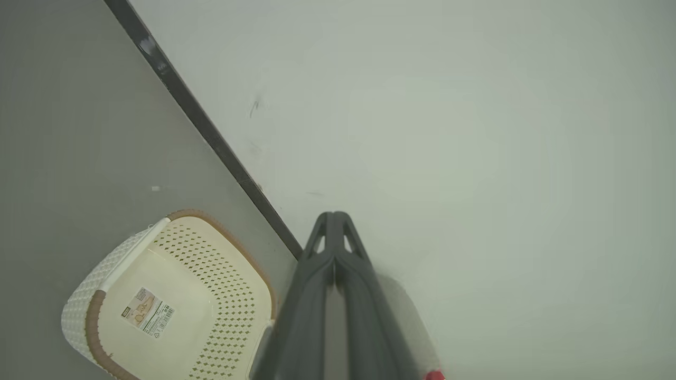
Tell me how far into the scene pixel column 90, row 310 sits, measured from the camera. (Unit: m) Roughly is fine. Just the number.
0.23
Guess how far pixel column 120, row 266 is from the lens. (Unit: m) Roughly is fine. Just the number.
0.25
pixel column 83, row 309 further than 0.5 meters from cam
(yes/no)
No.
Can you estimate how far pixel column 120, row 266 is from pixel column 83, row 309 in m? Roughly is fine. Just the number.
0.05
How much distance separates the camera from pixel column 79, row 331 in m? Roughly is fine. Just the number.
0.24
